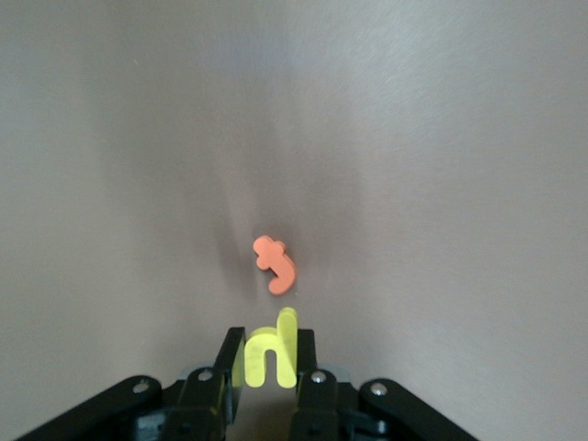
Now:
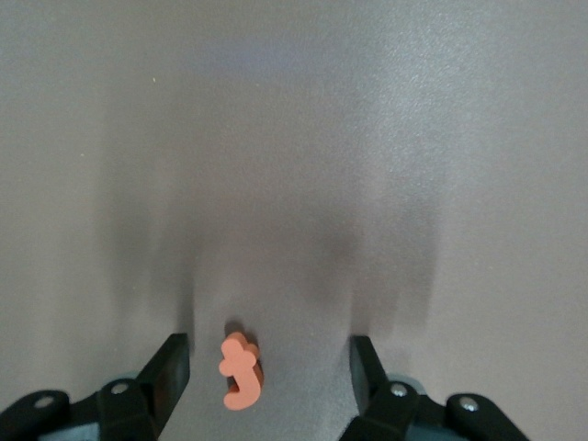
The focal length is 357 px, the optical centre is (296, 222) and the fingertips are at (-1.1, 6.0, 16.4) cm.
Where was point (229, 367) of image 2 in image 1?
[264, 261]
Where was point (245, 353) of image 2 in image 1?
[274, 247]
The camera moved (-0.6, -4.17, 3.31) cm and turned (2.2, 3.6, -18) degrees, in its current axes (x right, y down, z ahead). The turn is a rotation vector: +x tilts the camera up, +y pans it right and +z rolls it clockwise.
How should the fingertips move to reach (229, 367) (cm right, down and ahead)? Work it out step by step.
Match in image 1: (264, 261)
Lens distortion: small
With the camera's turn undone = (264, 261) rotated by (-2.2, -3.6, 18) degrees = (229, 260)
Shift in y = 260 - 367 = -107 px
Pixels from centre = 260 - 222 = 38 px
Depth = (focal length * move down - pixels from centre * move ahead) / shift = (357 * (-4.17) - 38 * 3.31) / (-107) = (-1488.69 - 125.78) / (-107) = -1614.47 / (-107) = 15.1 cm
Right of the camera = (x - centre x) * depth / focal length = (229 - 296) * 15.1 / 357 = -2.8 cm
Down from the camera = (y - centre y) * depth / focal length = (367 - 222) * 15.1 / 357 = 6.1 cm
Offset = (right, down, depth) - fingertips = (-2.8, 6.1, 15.1) - (-1.1, 6.0, 16.4) = (-1.7, 0.1, -1.3) cm
Between the fingers? yes
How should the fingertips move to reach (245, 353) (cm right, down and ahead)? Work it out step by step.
Match in image 1: (274, 247)
Lens distortion: small
With the camera's turn undone = (274, 247) rotated by (-2.2, -3.6, 18) degrees = (243, 249)
Shift in y = 249 - 353 = -104 px
Pixels from centre = 249 - 222 = 27 px
Depth = (focal length * move down - pixels from centre * move ahead) / shift = (357 * (-4.17) - 27 * 3.31) / (-104) = (-1488.69 - 89.37) / (-104) = -1578.06 / (-104) = 15.2 cm
Right of the camera = (x - centre x) * depth / focal length = (245 - 296) * 15.2 / 357 = -2.2 cm
Down from the camera = (y - centre y) * depth / focal length = (353 - 222) * 15.2 / 357 = 5.6 cm
Offset = (right, down, depth) - fingertips = (-2.2, 5.6, 15.2) - (-1.1, 6.0, 16.4) = (-1.1, -0.4, -1.2) cm
Between the fingers? yes
